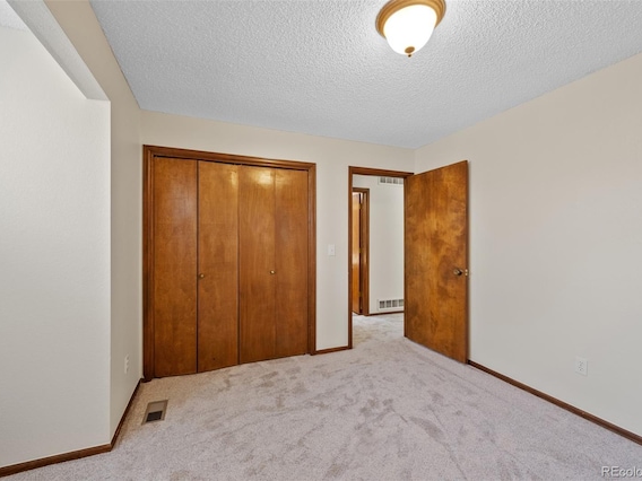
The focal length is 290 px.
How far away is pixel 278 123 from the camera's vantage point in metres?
2.84

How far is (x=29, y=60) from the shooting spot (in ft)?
4.84

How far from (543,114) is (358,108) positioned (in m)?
1.43

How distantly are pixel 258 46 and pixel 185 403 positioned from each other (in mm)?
2497

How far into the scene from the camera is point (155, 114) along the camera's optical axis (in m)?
2.55

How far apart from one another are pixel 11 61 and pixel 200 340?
2278mm

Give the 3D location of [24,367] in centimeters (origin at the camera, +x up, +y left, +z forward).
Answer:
(-67, 156, 148)

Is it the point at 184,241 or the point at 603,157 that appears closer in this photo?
the point at 603,157

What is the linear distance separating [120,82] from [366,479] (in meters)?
2.79

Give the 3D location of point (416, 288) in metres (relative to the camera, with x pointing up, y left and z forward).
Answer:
(-0.57, -1.14, 3.51)

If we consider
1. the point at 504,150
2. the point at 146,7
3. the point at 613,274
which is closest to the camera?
the point at 146,7

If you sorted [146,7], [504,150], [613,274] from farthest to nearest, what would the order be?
[504,150] > [613,274] > [146,7]

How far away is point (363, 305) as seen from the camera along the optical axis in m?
4.89

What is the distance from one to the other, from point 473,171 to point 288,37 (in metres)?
2.18

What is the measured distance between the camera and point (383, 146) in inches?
139

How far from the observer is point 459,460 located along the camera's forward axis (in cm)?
162

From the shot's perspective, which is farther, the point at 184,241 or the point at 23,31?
the point at 184,241

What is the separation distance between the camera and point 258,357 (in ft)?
9.58

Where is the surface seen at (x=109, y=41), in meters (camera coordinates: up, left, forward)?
(1.15, 1.22, 1.65)

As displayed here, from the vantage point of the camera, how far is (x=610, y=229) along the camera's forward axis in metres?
1.95

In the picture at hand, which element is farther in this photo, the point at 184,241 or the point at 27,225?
the point at 184,241

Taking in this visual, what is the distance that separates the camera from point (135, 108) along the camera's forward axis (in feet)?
7.57

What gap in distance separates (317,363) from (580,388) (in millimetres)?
2033
